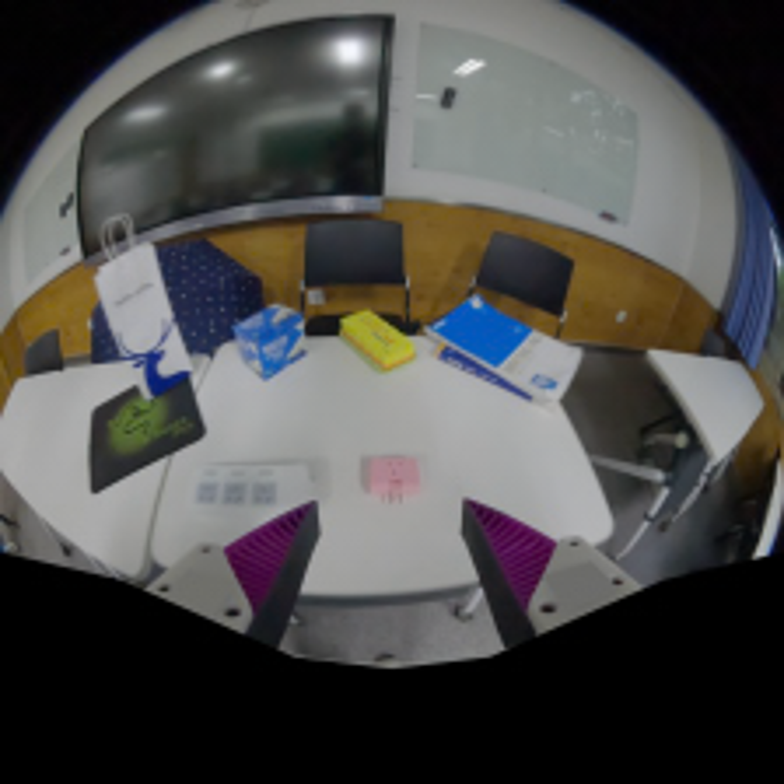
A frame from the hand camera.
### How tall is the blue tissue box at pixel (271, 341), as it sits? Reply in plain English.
I'd say 95 millimetres.

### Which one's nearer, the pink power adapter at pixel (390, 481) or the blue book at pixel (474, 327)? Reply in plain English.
The pink power adapter, by the look of it.

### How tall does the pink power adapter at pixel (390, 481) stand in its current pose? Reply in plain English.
Its top is 27 millimetres up.

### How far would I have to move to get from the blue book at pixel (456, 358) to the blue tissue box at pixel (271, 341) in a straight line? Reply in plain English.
Around 354 millimetres.

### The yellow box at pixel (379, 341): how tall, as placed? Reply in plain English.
I'd say 49 millimetres.

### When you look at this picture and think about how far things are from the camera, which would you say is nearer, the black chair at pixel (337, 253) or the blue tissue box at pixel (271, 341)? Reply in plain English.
The blue tissue box, I think.

